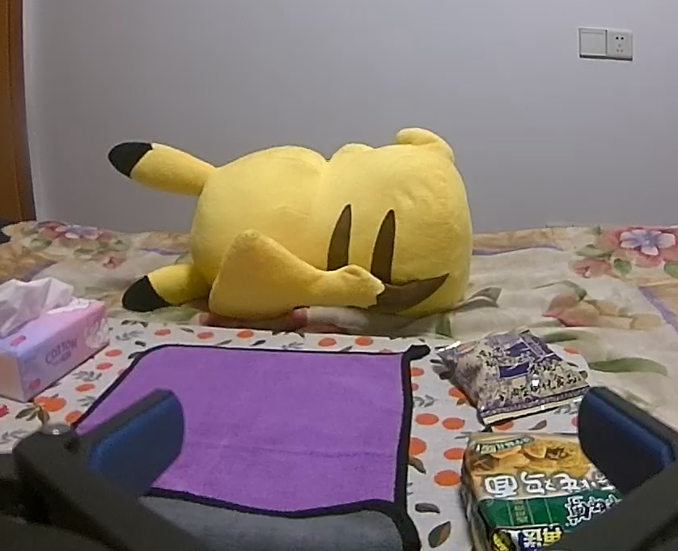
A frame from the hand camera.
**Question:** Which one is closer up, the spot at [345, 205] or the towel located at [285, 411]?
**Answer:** That would be the towel located at [285, 411].

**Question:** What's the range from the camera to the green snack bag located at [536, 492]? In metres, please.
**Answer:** 0.346 m.

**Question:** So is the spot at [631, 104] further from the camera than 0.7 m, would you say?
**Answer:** yes

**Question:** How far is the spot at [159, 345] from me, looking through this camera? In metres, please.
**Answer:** I'd say 0.670 m.

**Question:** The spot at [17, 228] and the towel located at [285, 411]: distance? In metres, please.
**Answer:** Looks like 0.872 m.

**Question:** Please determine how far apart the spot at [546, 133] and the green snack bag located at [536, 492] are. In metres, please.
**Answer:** I get 1.556 m.

